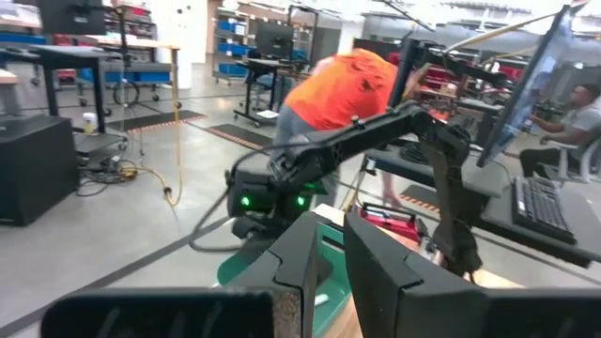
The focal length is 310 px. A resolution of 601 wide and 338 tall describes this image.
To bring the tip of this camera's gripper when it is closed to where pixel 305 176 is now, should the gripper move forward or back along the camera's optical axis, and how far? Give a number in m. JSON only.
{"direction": "forward", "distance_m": 0.327}

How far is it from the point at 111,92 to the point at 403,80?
3.86m

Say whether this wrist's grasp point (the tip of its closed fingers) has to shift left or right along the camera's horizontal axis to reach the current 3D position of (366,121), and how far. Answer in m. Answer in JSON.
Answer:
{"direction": "right", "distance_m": 0.091}

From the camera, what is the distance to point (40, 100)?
3223mm

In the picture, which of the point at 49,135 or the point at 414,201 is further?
the point at 414,201

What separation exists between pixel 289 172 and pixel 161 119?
444.4 cm

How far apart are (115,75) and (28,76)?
2.842 ft

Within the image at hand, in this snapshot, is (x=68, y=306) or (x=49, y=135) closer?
(x=68, y=306)

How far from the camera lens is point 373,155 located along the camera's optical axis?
1133 mm

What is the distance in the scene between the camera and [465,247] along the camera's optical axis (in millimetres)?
621

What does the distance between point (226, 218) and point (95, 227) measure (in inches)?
34.38

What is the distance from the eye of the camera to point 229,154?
11.602 ft

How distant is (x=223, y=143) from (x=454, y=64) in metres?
3.21

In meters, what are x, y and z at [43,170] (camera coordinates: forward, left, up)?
(2.020, 1.743, 0.010)

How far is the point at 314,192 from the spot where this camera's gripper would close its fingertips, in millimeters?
364

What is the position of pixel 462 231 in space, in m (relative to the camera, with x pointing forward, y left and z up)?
(0.612, -0.322, -0.121)

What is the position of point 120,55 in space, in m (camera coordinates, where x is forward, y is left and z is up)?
(3.116, 1.889, 1.200)

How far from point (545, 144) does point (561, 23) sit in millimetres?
2931

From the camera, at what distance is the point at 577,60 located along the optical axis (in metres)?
3.26

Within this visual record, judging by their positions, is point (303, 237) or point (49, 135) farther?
point (49, 135)

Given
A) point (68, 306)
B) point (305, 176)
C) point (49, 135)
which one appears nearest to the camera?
point (68, 306)

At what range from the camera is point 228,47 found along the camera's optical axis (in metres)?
5.38

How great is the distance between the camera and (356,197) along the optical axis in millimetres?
1322

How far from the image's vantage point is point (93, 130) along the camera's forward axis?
3142 millimetres

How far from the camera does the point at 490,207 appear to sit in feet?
3.31

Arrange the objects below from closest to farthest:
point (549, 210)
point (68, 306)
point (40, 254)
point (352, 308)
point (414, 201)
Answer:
point (68, 306), point (352, 308), point (549, 210), point (40, 254), point (414, 201)

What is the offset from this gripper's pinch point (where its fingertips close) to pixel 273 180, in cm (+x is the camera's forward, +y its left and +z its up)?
(33.4, 5.3, 0.6)
